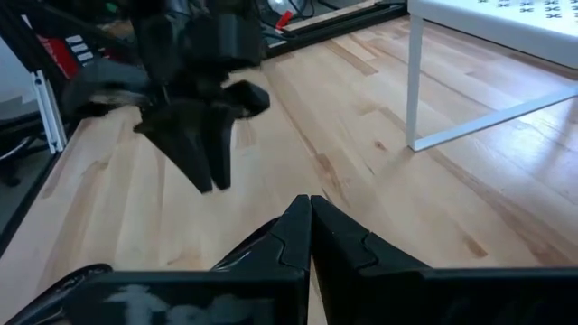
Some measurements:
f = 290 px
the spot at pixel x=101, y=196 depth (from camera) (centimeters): 37.5
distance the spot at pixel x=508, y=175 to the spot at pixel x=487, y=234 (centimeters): 7.3
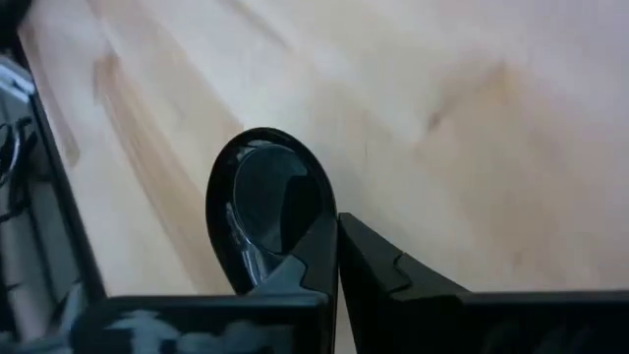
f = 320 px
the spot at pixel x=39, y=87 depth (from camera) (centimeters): 30.1
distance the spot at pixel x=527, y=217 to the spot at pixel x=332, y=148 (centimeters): 7.3
